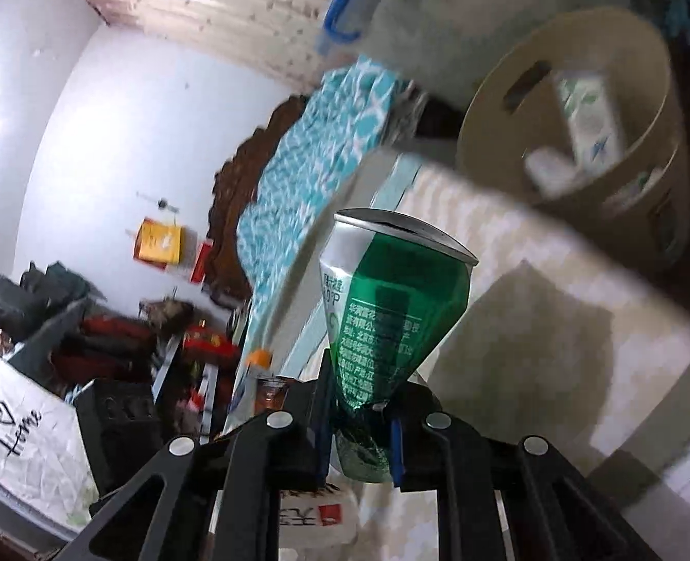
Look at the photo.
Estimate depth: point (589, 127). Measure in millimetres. 180
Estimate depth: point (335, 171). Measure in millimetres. 723
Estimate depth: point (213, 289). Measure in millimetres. 2435
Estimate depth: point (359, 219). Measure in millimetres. 86
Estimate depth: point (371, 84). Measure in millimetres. 716
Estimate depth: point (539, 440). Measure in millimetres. 61
